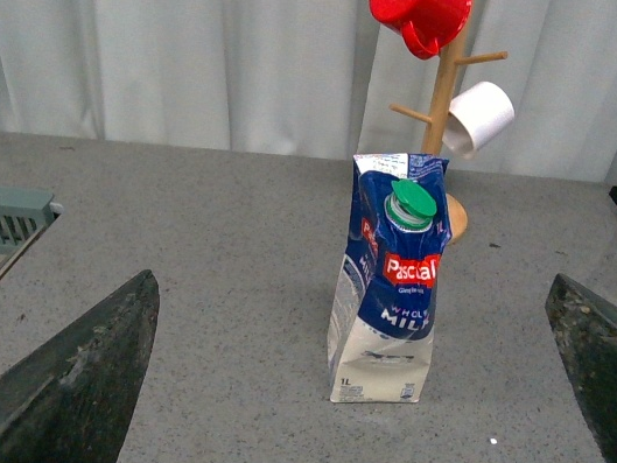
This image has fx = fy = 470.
> If this image were a map with north pointing down, which of the red mug or the cup would lie further north?
a. the red mug
b. the cup
b
> Which half of the picture (right or left) would you mask so that the cup disappears?
a. left
b. right
b
